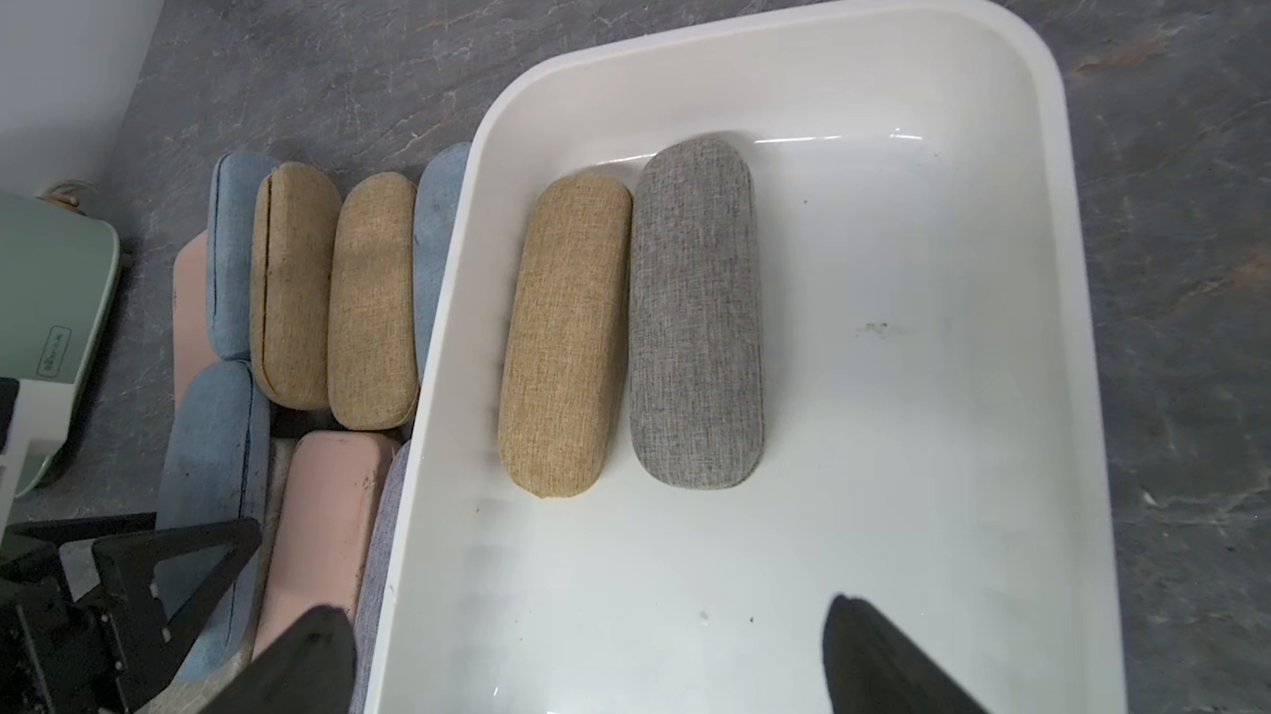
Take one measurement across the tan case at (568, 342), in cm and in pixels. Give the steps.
Physical size ≈ 15.9 cm
Edges: (544, 498), (595, 171)
Size in the image = √((595 - 544)² + (498 - 171)²) = 331 px
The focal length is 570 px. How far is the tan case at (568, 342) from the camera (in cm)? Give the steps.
Distance from the camera = focal length × physical size / size in the image = 570 × 15.9 / 331 = 27.4 cm
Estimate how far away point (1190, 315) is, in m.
0.221
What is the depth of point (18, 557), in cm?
25.2
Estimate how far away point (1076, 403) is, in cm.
17.1
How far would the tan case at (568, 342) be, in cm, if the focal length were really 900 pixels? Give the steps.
Distance from the camera = focal length × physical size / size in the image = 900 × 15.9 / 331 = 43.2 cm
